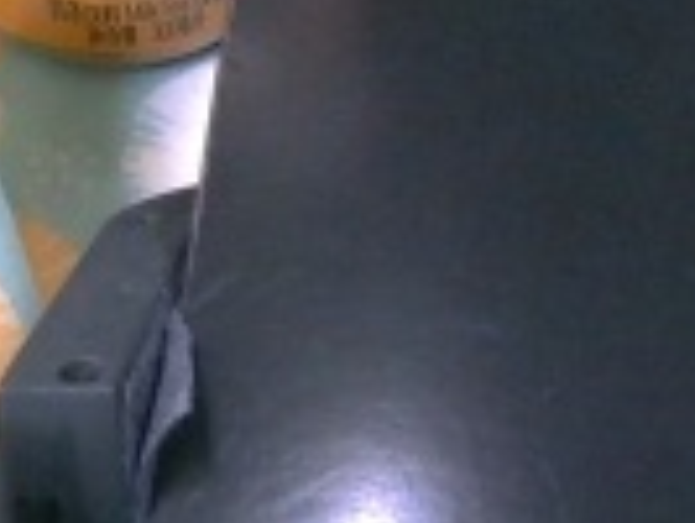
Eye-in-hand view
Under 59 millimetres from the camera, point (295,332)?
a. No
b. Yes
a
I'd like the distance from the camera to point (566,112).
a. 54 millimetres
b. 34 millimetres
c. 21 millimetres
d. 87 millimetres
d
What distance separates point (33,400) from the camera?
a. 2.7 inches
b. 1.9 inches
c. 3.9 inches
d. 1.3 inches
a
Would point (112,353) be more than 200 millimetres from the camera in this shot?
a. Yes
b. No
b
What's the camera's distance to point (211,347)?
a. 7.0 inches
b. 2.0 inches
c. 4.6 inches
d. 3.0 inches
d
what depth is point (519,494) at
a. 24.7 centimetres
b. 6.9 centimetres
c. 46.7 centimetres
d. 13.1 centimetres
b
